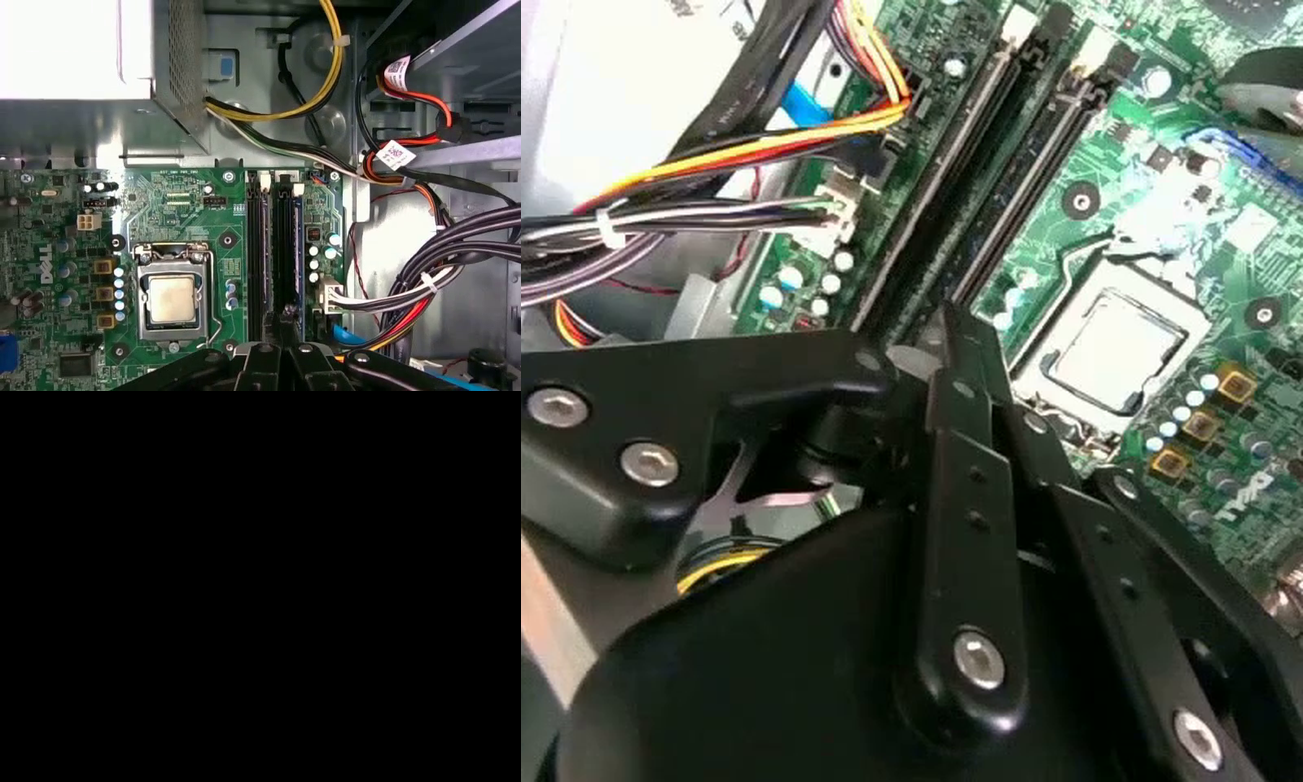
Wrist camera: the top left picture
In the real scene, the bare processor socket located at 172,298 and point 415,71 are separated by 198 millimeters, point to point.
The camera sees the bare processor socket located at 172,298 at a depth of 215 millimeters.
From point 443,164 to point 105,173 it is 197 millimeters.
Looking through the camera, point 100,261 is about 208 millimeters away.
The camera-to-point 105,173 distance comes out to 214 millimeters.
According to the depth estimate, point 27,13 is 74 millimeters from the camera.
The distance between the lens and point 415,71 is 168 millimeters.
